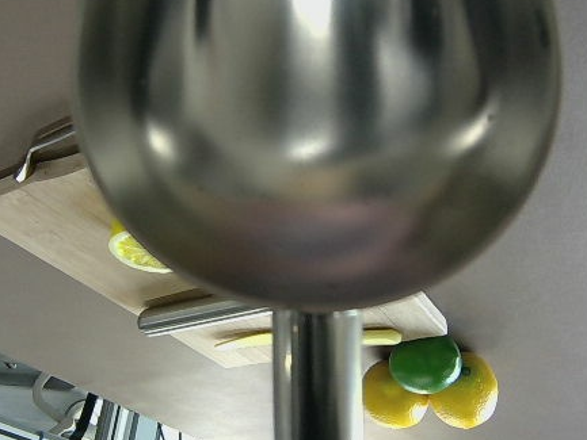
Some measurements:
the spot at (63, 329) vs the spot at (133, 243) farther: spot at (63, 329)
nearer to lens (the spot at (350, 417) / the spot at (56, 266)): spot at (350, 417)
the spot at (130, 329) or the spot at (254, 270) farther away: spot at (130, 329)
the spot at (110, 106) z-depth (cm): 9
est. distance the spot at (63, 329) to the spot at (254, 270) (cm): 61
